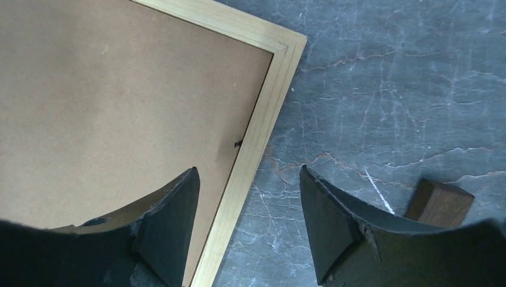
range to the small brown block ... 0.17 metres
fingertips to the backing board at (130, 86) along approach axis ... 0.05 metres
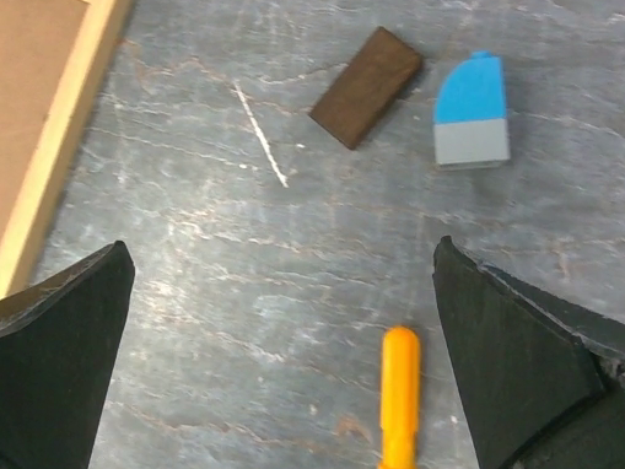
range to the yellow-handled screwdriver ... 0.26 metres
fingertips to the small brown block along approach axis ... 0.13 metres
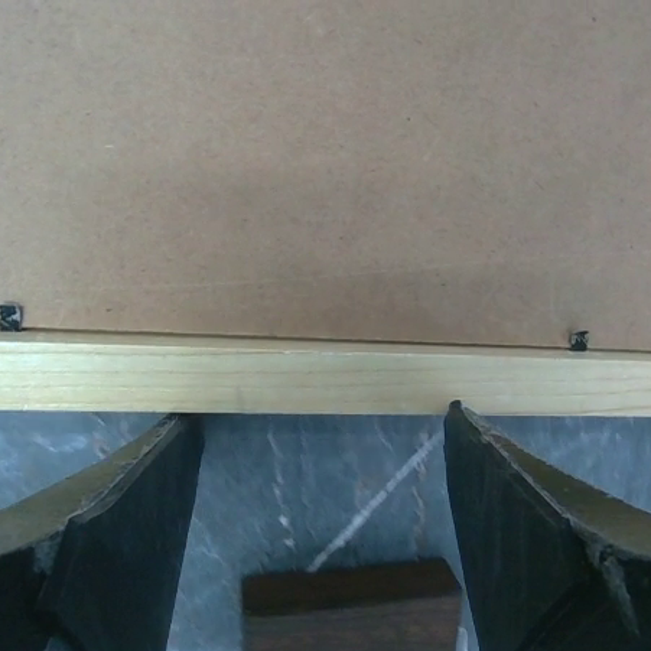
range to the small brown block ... 0.17 metres
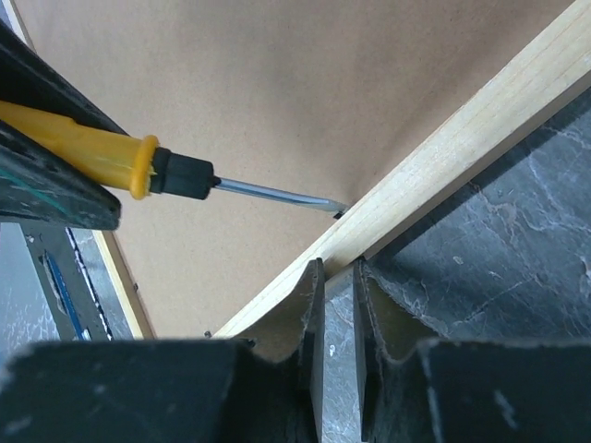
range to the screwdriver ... 0.11 metres
